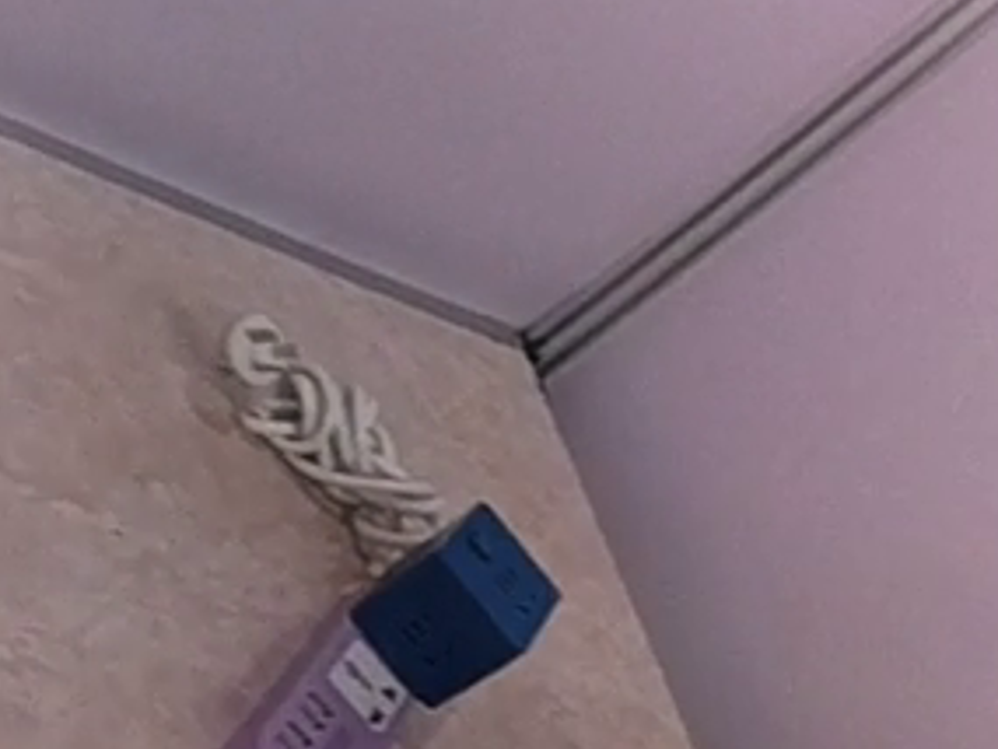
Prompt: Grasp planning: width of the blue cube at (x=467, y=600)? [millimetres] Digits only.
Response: 79

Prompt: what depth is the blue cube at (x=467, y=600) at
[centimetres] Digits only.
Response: 50.7

